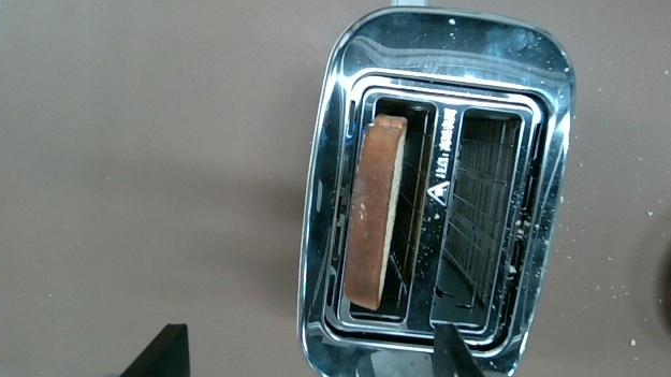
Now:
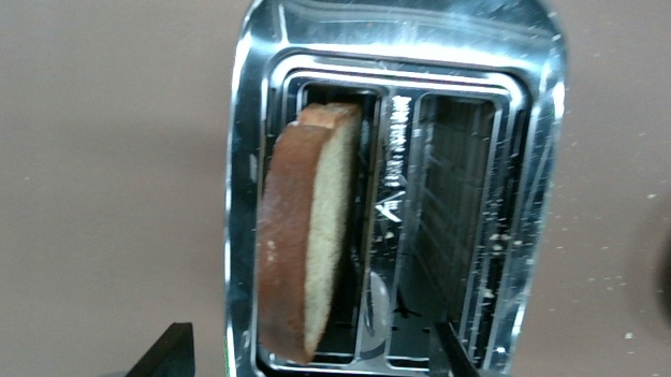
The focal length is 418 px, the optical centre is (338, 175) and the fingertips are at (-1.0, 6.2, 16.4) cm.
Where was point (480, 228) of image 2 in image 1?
[507, 213]
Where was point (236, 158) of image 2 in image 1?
[323, 151]
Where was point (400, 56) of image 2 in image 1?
[450, 79]
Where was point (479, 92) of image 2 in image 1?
[508, 108]
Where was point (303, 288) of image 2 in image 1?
[384, 240]
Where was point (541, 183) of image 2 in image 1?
[556, 179]
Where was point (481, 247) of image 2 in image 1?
[508, 229]
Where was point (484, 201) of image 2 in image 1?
[511, 192]
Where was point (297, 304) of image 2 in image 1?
[379, 251]
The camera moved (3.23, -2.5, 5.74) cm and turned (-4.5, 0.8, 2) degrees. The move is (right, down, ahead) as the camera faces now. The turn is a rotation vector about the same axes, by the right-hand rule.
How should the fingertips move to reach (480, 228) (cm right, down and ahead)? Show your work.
Same point in image 1: (507, 213)
Lens distortion: small
Corrected for the turn = (507, 213) rotated by (4.5, -0.8, -2) degrees = (500, 174)
Disparity in y = 174 - 228 = -54 px
Pixels from centre = 174 - 175 = -1 px
Depth = (focal length * move down - pixels from centre * move ahead) / disparity = (418 * (-2.5) - (-1) * 5.74) / (-54) = (-1045 - (-5.74)) / (-54) = -1039.26 / (-54) = 19.2 cm
Right of the camera = (x - centre x) * depth / focal length = (480 - 338) * 19.2 / 418 = 6.5 cm
Down from the camera = (y - centre y) * depth / focal length = (228 - 175) * 19.2 / 418 = 2.4 cm
Offset = (right, down, depth) - fingertips = (6.5, 2.4, 19.2) - (-1.0, 6.2, 16.4) = (7.5, -3.8, 2.8) cm
Is that point where the fingertips would close? no
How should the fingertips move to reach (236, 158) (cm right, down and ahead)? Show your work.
Same point in image 1: (323, 151)
Lens distortion: small
Corrected for the turn = (323, 151) rotated by (4.5, -0.8, -2) degrees = (316, 118)
Disparity in x = 316 - 236 = 80 px
Pixels from centre = 316 - 338 = -22 px
Depth = (focal length * move right - pixels from centre * move ahead) / disparity = (418 * 3.23 - (-22) * 5.74) / 80 = (1350.14 - (-126.28)) / 80 = 1476.42 / 80 = 18.5 cm
Right of the camera = (x - centre x) * depth / focal length = (236 - 338) * 18.5 / 418 = -4.5 cm
Down from the camera = (y - centre y) * depth / focal length = (158 - 175) * 18.5 / 418 = -0.8 cm
Offset = (right, down, depth) - fingertips = (-4.5, -0.8, 18.5) - (-1.0, 6.2, 16.4) = (-3.5, -7.0, 2.1) cm
Is that point where the fingertips would close? no
